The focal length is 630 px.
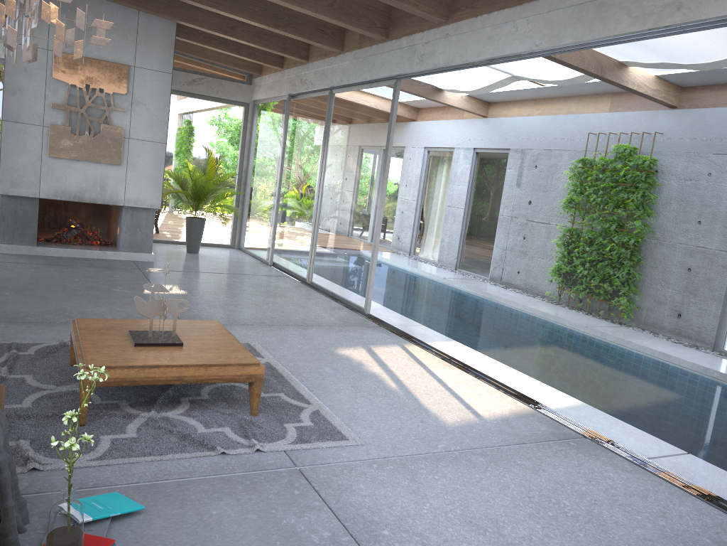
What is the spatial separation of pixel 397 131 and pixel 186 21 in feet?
25.1

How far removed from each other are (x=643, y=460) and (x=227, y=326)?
377 cm

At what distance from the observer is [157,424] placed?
361 cm

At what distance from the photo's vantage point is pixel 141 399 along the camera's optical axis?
13.0 feet

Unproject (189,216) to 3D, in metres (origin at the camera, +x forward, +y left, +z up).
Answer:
(10.62, 2.94, 0.95)

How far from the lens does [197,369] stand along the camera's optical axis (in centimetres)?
370

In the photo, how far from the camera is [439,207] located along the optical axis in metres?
13.6

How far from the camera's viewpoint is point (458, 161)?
12959 millimetres

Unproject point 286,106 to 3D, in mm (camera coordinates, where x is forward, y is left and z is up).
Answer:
(9991, 1222, 2642)

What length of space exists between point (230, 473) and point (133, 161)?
21.9ft

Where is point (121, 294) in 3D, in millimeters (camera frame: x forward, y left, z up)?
(6826, 2621, -235)

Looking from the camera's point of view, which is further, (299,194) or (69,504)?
(299,194)

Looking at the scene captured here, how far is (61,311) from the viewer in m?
5.84

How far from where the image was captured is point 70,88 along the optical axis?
828 cm

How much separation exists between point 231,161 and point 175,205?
129 centimetres

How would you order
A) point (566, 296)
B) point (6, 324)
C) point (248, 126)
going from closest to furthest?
1. point (6, 324)
2. point (566, 296)
3. point (248, 126)

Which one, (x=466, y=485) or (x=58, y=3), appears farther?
(x=58, y=3)

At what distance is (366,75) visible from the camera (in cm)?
748

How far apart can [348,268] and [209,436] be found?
4.56 meters

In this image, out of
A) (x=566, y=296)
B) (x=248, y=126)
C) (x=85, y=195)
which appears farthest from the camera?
(x=248, y=126)

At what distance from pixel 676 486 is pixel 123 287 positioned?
586 cm

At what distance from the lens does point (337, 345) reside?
233 inches

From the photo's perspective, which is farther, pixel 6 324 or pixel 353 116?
pixel 353 116
